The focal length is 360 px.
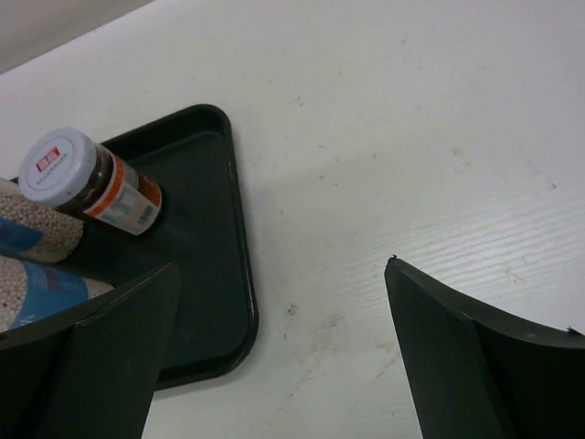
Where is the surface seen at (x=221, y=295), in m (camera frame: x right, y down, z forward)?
(-0.058, 0.059, 0.288)

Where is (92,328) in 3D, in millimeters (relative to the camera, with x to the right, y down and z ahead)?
(-49, 26, 86)

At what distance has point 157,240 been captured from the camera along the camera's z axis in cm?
32.7

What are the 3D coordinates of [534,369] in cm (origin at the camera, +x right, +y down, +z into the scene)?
(3.7, 2.3, 5.5)

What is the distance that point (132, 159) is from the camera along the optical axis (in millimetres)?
371

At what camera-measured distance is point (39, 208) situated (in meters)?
0.315

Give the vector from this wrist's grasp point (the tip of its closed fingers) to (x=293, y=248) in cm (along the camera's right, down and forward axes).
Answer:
(0.5, 0.1, 13.6)

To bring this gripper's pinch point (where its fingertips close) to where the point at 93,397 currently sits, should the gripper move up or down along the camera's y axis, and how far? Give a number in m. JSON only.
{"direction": "down", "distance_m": 0.023}

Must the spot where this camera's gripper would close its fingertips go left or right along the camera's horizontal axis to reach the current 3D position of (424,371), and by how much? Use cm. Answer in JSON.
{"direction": "right", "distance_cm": 4.3}

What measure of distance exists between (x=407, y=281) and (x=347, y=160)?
0.191 m

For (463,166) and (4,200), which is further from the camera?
(4,200)

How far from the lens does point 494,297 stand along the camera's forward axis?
0.757ft

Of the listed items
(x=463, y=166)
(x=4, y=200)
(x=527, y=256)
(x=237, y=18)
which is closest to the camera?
(x=527, y=256)

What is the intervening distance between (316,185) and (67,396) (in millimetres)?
241

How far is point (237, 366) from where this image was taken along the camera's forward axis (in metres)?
0.249

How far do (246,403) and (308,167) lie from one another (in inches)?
7.43

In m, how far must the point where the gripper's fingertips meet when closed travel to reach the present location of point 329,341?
0.125

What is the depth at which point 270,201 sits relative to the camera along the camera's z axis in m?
0.306

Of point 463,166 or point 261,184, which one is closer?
point 463,166

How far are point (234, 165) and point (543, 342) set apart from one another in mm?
265

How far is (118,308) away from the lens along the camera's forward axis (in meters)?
0.098

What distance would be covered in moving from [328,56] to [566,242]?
0.821ft

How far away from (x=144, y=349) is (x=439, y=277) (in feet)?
0.646

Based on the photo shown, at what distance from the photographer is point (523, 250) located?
23.5cm

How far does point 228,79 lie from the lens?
0.371 metres

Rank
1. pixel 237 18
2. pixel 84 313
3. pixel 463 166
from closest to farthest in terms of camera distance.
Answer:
pixel 84 313, pixel 463 166, pixel 237 18

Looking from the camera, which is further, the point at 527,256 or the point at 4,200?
the point at 4,200
